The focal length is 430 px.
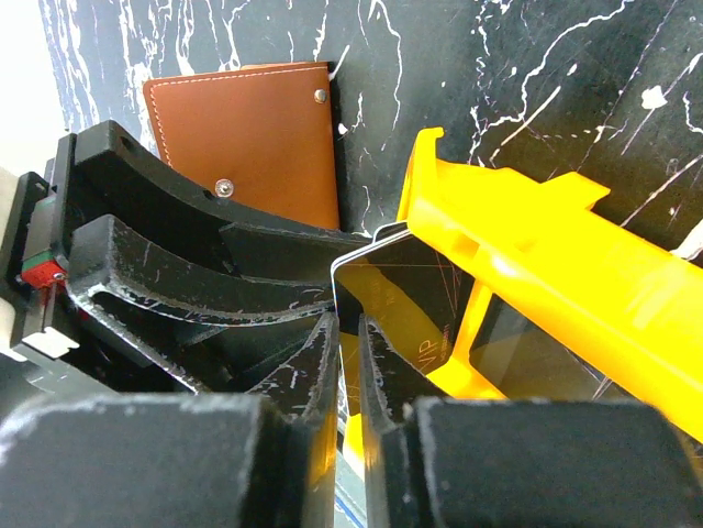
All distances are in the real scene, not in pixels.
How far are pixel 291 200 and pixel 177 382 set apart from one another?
124mm

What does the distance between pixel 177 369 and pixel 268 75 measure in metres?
0.148

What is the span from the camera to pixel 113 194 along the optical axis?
0.130 meters

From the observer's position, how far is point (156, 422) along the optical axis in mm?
33

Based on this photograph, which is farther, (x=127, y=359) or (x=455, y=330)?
(x=455, y=330)

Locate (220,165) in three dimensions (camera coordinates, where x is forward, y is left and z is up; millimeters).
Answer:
(214, 68, 51)

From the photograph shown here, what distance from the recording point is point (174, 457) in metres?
0.034

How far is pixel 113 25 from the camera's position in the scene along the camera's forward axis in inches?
14.27

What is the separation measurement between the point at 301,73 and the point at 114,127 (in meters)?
0.103

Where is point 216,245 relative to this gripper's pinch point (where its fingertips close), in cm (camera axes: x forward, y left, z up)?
(0.5, 4.8, 2.8)

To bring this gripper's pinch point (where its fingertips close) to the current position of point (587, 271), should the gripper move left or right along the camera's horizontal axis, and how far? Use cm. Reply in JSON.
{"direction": "right", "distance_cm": 5.8}

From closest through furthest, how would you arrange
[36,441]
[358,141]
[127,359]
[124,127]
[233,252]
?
[36,441]
[127,359]
[233,252]
[358,141]
[124,127]

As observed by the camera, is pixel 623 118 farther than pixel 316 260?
No

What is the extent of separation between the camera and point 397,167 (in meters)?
0.207

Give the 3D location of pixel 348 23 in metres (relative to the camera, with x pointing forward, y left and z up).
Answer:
(0.197, 0.003, 0.113)

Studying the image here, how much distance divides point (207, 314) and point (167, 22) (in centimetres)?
28.5

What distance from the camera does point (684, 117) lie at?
12.6cm

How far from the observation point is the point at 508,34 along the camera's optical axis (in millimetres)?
152

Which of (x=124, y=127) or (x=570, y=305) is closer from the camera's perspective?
(x=570, y=305)

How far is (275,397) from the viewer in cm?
7.8

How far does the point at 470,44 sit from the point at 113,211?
0.140 meters

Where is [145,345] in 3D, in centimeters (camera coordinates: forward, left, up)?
(10.4, 5.1, -1.9)

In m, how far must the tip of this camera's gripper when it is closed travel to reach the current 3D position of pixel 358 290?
0.016

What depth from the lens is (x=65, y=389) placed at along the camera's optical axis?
0.105 m

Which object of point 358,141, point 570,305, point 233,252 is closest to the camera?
point 570,305

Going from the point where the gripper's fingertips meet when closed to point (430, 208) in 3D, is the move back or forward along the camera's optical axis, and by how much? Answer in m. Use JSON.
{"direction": "back", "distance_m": 0.040}

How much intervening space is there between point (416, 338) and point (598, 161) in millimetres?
89
